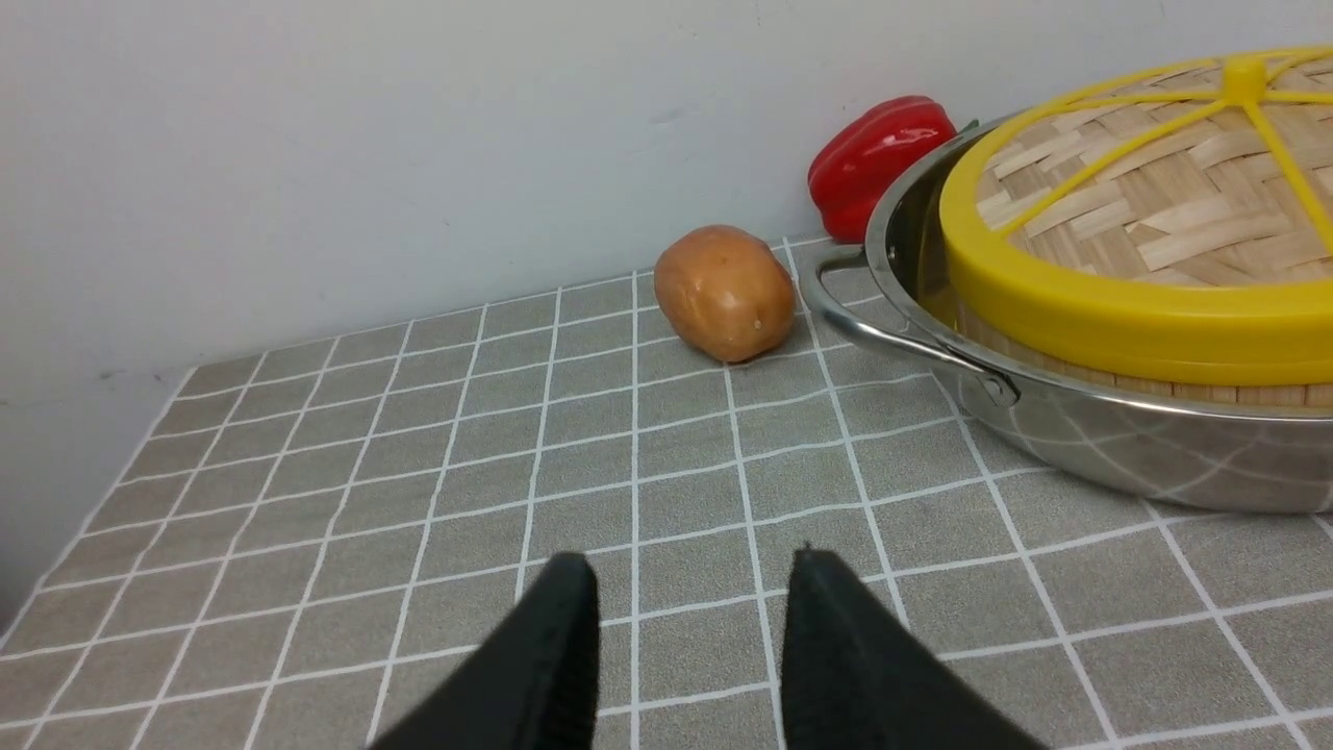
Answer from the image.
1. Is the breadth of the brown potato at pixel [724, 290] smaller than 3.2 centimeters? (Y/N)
N
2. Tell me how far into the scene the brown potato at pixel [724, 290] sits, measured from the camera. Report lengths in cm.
I'd say 43.4 centimeters.
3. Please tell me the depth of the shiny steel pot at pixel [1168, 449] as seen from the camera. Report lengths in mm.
It's roughly 283 millimeters from the lens.
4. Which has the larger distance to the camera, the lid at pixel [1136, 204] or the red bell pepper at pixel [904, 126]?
Looks like the red bell pepper.
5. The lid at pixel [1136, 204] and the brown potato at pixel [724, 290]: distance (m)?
The distance is about 0.180 meters.
